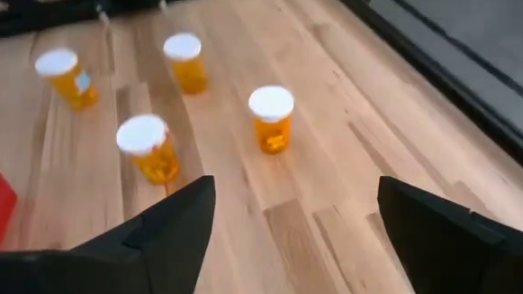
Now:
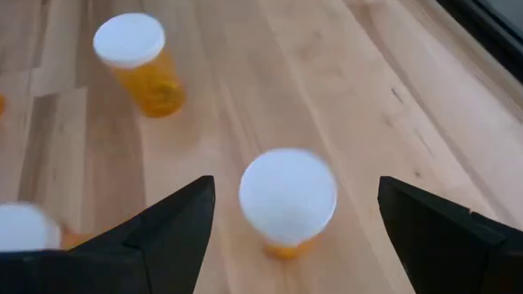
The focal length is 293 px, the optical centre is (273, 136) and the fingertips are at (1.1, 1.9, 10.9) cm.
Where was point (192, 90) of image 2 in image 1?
[212, 80]
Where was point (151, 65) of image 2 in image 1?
[193, 61]
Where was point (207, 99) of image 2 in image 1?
[222, 84]
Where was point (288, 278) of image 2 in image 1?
[278, 162]
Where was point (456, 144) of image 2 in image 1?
[369, 96]
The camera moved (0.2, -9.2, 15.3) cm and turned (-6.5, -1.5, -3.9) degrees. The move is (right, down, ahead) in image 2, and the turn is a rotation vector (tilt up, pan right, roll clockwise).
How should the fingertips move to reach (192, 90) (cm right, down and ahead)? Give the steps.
Match in image 1: (212, 80)
Lens distortion: small
Corrected for the turn = (212, 80) rotated by (6.5, 1.5, 3.9) degrees = (223, 41)
Shift in y = 41 − 90 = -49 px
Pixels from centre = 41 − 136 = -95 px
Depth = (focal length × move down − pixels from centre × move ahead) ÷ shift = (293 × (-9.2) − (-95) × 15.3) ÷ (-49) = (-2695.6 − (-1453.5)) ÷ (-49) = -1242.1 ÷ (-49) = 25.3 cm
Right of the camera = (x − centre x) × depth ÷ focal length = (192 − 273) × 25.3 ÷ 293 = -7.0 cm
Down from the camera = (y − centre y) × depth ÷ focal length = (90 − 136) × 25.3 ÷ 293 = -4.0 cm
From the fingertips = (right, down, depth) − fingertips = (-7.0, -4.0, 25.3) − (1.1, 1.9, 10.9) = (-8.1, -5.9, 14.4) cm
Between the fingers? no
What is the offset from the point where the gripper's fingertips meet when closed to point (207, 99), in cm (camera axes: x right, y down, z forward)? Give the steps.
Match in image 1: (222, 84)
Lens distortion: small
Corrected for the turn = (222, 84) rotated by (6.5, 1.5, 3.9) degrees = (233, 46)
Shift in y = 46 − 99 = -53 px
Pixels from centre = 46 − 136 = -90 px
Depth = (focal length × move down − pixels from centre × move ahead) ÷ shift = (293 × (-9.2) − (-90) × 15.3) ÷ (-53) = (-2695.6 − (-1377)) ÷ (-53) = -1318.6 ÷ (-53) = 24.9 cm
Right of the camera = (x − centre x) × depth ÷ focal length = (207 − 273) × 24.9 ÷ 293 = -5.6 cm
Down from the camera = (y − centre y) × depth ÷ focal length = (99 − 136) × 24.9 ÷ 293 = -3.1 cm
From the fingertips = (right, down, depth) − fingertips = (-5.6, -3.1, 24.9) − (1.1, 1.9, 10.9) = (-6.7, -5.0, 14.0) cm
Between the fingers? no
